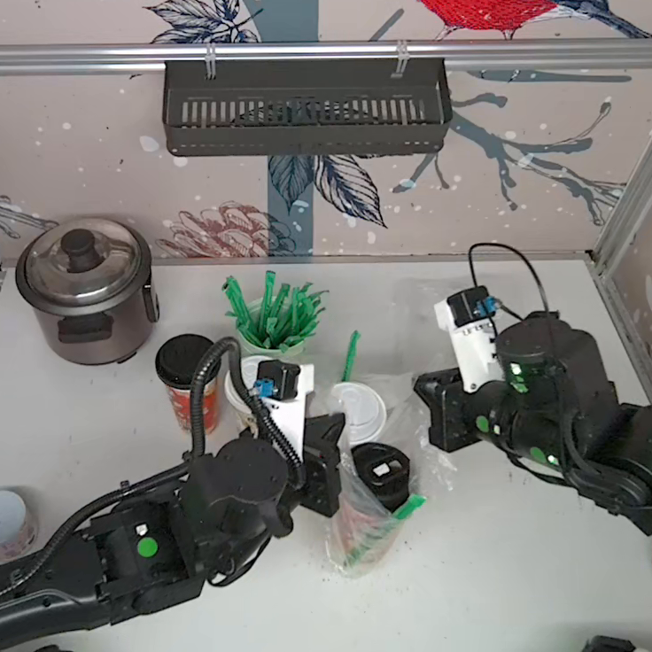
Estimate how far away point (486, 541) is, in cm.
88.4
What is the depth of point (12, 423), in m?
1.02
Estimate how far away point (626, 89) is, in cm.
100.3
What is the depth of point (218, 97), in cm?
96.1
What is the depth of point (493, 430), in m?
0.57
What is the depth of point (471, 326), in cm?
58.2
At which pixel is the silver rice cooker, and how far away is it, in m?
(89, 293), 0.939 m
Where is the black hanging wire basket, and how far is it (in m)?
(318, 106), 1.081 m
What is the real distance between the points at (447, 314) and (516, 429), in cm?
12.3
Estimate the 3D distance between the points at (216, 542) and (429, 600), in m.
0.46
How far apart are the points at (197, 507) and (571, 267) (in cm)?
101.9
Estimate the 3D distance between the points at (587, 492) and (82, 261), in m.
0.74
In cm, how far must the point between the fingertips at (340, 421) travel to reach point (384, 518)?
10.9
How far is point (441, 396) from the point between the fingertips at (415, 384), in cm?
11.1
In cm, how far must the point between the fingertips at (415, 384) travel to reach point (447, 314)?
11.7
